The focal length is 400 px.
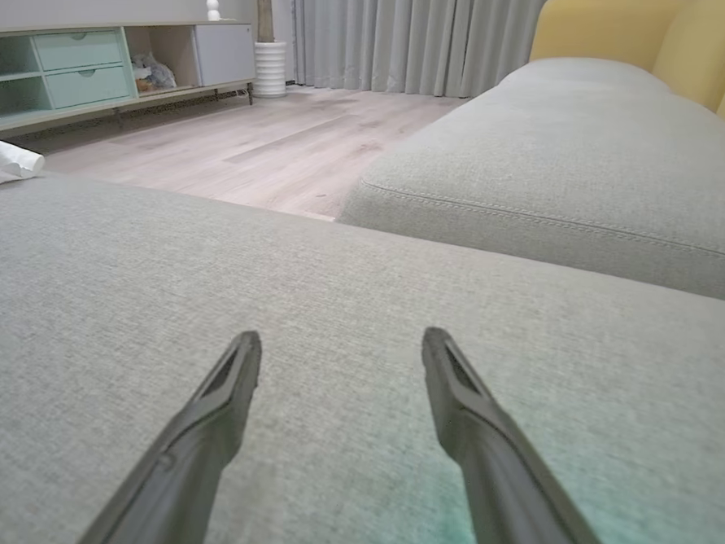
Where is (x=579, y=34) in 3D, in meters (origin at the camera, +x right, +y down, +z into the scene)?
(1.157, -1.263, 2.301)

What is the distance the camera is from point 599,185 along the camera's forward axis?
42.6 cm

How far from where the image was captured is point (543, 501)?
63 millimetres

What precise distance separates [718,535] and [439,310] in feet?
0.35

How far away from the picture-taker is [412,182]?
1.530 feet

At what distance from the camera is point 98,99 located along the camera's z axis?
189.8 cm

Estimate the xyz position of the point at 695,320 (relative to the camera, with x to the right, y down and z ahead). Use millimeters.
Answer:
(152, 22, 188)

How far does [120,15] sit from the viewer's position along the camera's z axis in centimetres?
225.8

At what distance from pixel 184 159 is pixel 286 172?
498mm

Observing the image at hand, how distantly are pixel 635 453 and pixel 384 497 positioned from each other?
0.07 metres

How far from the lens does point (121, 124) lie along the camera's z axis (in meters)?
2.24

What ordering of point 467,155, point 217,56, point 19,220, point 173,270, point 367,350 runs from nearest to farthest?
point 367,350
point 173,270
point 19,220
point 467,155
point 217,56

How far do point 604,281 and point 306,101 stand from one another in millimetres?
3162

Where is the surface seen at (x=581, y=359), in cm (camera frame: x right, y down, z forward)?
(8.1, 3.3, 15.1)

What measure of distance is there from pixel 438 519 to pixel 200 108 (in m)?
3.12

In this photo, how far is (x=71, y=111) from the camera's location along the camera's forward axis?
1773 mm

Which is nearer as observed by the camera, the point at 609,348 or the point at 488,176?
the point at 609,348

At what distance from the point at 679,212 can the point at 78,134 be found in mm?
2559

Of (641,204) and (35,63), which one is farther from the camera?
(35,63)

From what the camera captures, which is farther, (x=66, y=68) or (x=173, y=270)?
(x=66, y=68)

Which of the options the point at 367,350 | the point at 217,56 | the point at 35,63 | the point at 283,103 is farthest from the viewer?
the point at 283,103

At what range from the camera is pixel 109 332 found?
0.15 metres

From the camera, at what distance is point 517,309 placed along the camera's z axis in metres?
0.18
